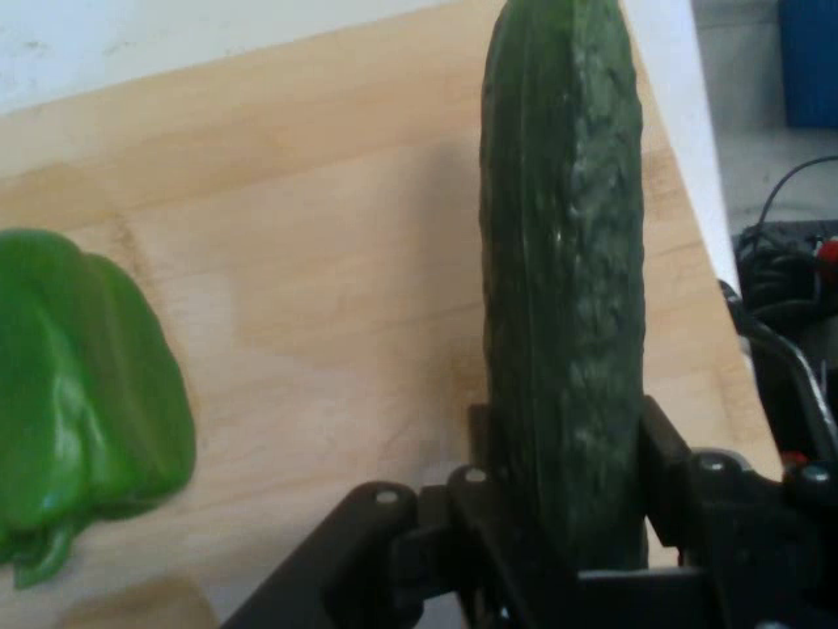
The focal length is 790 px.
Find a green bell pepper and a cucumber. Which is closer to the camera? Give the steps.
Green bell pepper: at (97, 429), depth ≈ 18.7 cm
Cucumber: at (563, 117), depth ≈ 14.7 cm
Depths: 14.7 < 18.7
Closer: cucumber
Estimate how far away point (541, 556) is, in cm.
10.7
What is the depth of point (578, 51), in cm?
14.6
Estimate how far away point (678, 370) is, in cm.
24.8
